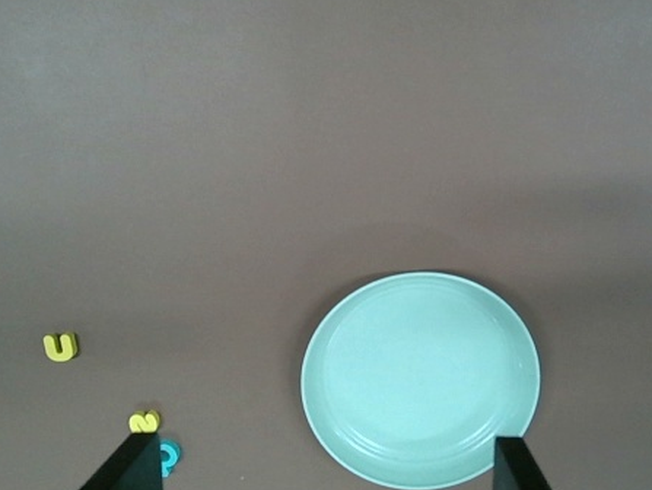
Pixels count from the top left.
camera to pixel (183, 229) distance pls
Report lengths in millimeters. 475 mm or so.
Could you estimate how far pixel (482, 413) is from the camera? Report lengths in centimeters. About 48 cm from the camera.
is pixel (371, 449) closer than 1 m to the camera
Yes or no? Yes.
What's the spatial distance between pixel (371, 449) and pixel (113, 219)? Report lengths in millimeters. About 296 mm.
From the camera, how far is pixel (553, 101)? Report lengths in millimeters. About 428 mm.
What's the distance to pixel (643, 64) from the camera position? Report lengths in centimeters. Pixel (643, 64) sits about 42 cm away.
